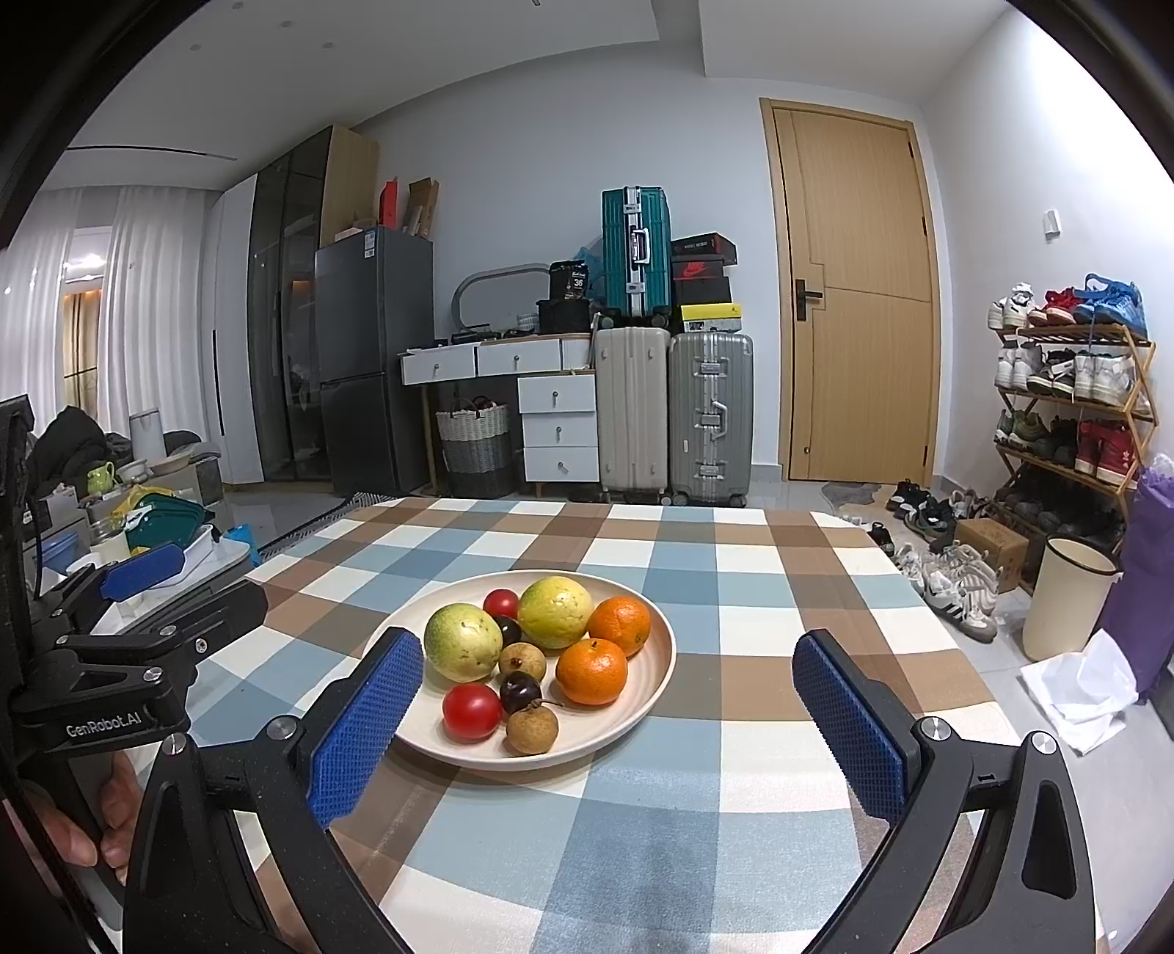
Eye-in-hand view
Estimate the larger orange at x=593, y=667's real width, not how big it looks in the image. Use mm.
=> 41 mm wide.
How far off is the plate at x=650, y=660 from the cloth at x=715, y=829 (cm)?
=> I get 13 cm.
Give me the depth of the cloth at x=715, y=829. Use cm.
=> Roughly 16 cm.
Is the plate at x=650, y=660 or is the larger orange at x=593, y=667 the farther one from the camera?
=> That would be the plate.
